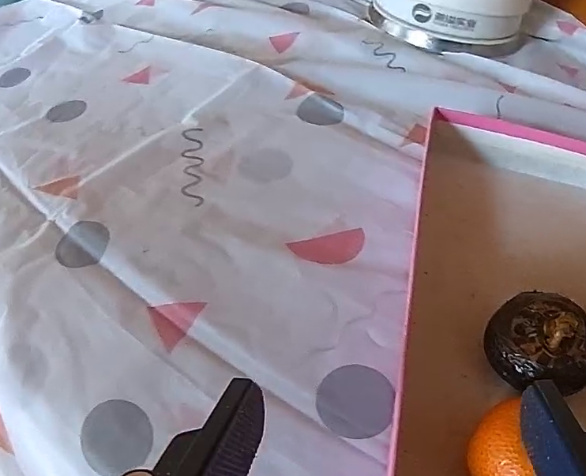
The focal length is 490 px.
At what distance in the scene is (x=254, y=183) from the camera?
0.856 feet

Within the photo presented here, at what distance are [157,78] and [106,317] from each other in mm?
208

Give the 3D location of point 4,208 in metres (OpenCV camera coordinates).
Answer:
(-0.168, -0.018, 0.243)

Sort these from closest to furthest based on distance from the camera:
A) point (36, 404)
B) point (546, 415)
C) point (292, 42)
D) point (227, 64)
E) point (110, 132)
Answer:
1. point (546, 415)
2. point (36, 404)
3. point (110, 132)
4. point (227, 64)
5. point (292, 42)

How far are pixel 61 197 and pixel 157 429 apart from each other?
0.147 m

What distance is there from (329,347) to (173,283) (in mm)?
75

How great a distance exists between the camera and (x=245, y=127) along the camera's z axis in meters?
0.295

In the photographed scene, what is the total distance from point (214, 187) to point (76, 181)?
8.4 cm

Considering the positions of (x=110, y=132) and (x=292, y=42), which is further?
(x=292, y=42)

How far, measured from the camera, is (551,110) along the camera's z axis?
298mm

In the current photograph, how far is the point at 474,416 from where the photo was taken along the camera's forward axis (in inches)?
6.55

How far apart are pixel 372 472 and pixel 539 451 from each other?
0.267ft

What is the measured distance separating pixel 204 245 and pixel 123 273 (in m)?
0.041

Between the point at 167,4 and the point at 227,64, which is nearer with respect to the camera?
the point at 227,64

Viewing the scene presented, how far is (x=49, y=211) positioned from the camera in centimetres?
24.2

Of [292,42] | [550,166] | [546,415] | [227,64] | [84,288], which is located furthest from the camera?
[292,42]

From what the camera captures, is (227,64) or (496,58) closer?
(227,64)

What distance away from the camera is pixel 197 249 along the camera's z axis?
22.6cm

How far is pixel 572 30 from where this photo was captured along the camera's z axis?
407 millimetres

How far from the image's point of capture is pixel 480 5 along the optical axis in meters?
0.353

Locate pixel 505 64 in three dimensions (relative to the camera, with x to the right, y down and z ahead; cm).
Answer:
(17.1, -14.8, 35.7)

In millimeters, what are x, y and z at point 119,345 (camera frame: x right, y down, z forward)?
(-73, 43, 189)

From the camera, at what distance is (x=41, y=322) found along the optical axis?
19.6cm
